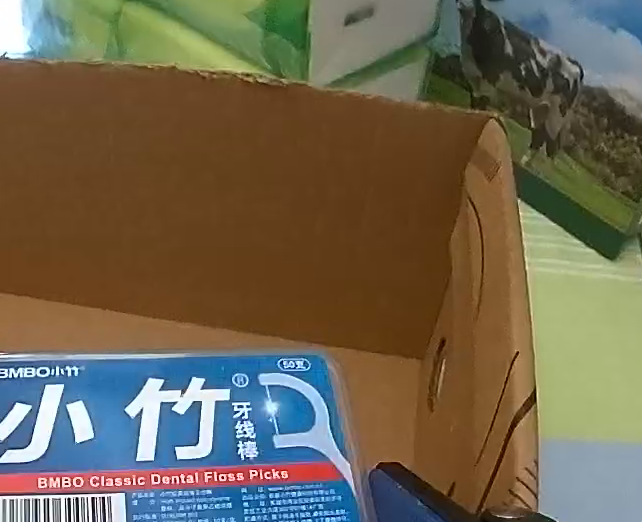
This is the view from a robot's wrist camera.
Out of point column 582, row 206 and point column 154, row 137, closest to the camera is point column 154, row 137.
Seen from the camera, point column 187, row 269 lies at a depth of twelve inches.
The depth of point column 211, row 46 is thirteen inches.
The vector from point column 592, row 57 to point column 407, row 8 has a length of four inches.
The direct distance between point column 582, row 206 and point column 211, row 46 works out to eight inches.
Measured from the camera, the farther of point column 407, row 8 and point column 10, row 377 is point column 407, row 8.
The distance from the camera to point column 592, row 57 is thirteen inches.
